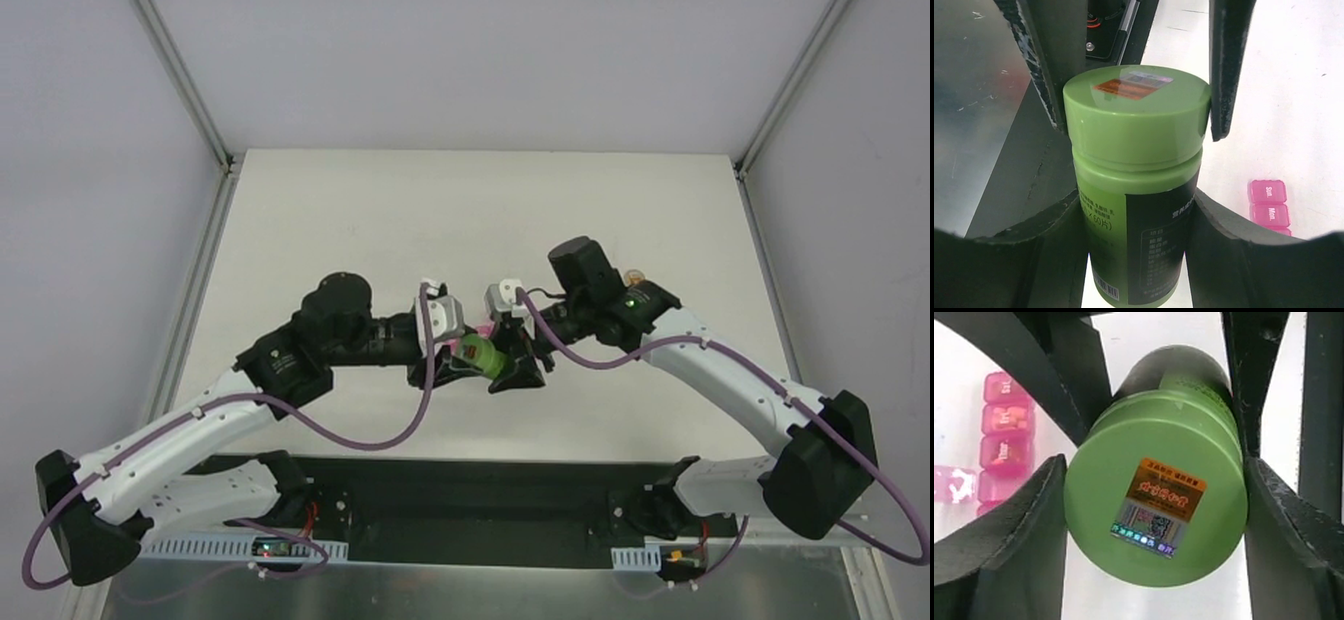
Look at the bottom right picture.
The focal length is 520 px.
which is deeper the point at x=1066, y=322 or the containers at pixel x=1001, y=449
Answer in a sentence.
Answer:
Looking at the point at x=1066, y=322 and the containers at pixel x=1001, y=449, the one further back is the containers at pixel x=1001, y=449.
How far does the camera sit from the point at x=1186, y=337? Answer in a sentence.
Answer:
From the viewpoint of this photo, the point at x=1186, y=337 is 44.4 cm away.
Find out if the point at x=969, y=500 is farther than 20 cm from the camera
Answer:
Yes.
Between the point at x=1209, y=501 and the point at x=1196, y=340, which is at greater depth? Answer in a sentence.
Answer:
Comparing the point at x=1209, y=501 with the point at x=1196, y=340, the object at greater depth is the point at x=1196, y=340.
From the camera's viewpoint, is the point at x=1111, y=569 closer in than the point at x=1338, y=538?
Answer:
No.
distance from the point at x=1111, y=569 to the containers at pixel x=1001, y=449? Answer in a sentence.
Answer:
The point at x=1111, y=569 and the containers at pixel x=1001, y=449 sit about 28.5 cm from each other.
